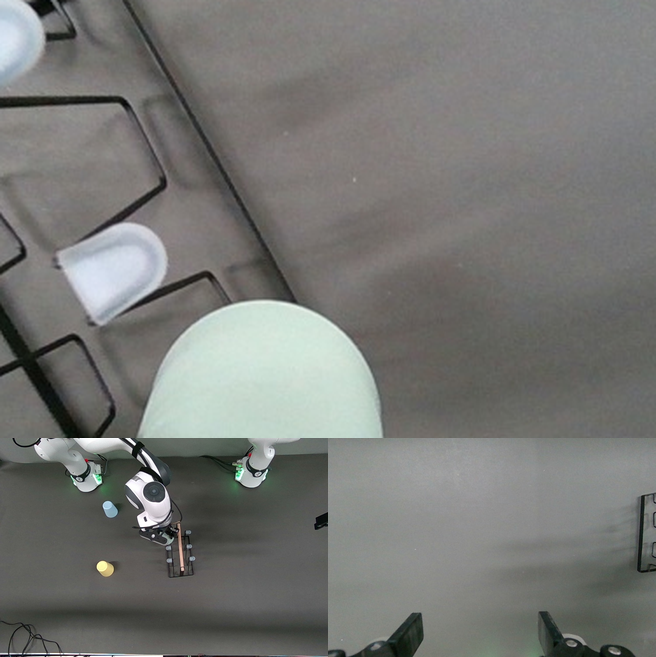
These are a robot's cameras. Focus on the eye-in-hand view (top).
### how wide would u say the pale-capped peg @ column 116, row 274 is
about 2.7 cm

